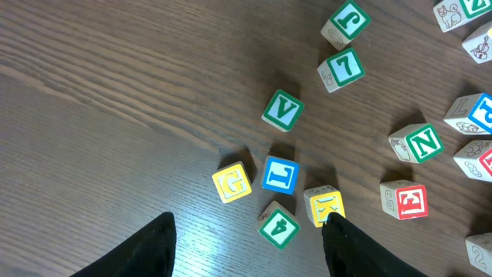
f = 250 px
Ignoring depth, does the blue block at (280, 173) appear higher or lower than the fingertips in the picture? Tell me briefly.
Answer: In the picture, the blue block at (280, 173) appears higher than the fingertips.
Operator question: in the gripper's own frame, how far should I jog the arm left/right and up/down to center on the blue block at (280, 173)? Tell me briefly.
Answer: The gripper should go 1.3 inches right and 2.4 inches down.
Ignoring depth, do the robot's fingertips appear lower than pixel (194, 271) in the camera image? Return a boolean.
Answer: False.
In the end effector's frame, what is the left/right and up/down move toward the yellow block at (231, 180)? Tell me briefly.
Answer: Move 0.6 inches left and 2.7 inches down.
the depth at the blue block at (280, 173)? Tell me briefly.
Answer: Its depth is about 9.3 inches.
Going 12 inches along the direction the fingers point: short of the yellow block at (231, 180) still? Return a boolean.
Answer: False
